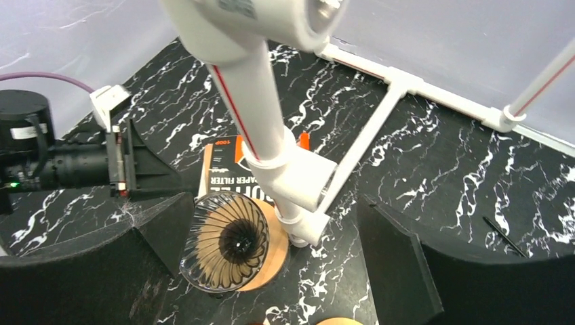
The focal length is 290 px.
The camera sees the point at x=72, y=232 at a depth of 21in.
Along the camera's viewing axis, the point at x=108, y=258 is 3in out.
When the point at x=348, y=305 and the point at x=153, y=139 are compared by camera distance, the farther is the point at x=153, y=139.
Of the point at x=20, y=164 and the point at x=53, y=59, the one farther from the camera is the point at x=53, y=59.
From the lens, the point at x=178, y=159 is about 22in away.
